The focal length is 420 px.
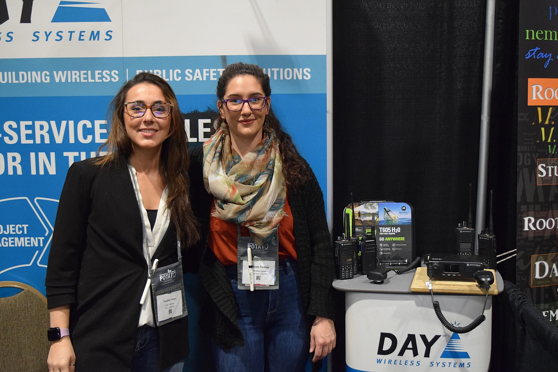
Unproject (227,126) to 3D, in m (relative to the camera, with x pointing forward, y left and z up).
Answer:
(1.68, 0.21, 0.24)

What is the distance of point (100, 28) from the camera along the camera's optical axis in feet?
6.42

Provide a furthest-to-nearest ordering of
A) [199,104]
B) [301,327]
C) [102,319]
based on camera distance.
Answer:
[199,104] → [301,327] → [102,319]

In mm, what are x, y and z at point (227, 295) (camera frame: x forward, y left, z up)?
(1571, 192, -413)

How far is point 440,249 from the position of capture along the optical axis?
7.54 feet

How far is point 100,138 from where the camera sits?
6.59ft

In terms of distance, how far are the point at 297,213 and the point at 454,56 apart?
4.29 feet

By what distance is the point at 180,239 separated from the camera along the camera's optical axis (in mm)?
1490

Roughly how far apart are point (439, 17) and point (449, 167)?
0.79m

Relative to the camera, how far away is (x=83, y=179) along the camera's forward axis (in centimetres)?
133

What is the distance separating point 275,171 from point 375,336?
2.64 feet

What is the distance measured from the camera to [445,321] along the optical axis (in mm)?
1639

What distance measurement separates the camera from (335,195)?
2.31m

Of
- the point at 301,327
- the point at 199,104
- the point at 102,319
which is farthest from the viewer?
the point at 199,104

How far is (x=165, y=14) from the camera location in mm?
1944

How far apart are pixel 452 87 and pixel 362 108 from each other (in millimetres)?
488

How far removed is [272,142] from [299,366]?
2.96 ft

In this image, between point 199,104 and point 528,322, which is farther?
point 199,104

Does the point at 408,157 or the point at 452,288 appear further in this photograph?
the point at 408,157

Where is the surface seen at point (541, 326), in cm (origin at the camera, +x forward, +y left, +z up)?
(157, -99, -53)

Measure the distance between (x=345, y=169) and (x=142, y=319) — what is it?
1.34 m

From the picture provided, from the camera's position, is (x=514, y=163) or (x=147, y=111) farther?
(x=514, y=163)

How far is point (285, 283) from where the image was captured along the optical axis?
1.63 metres
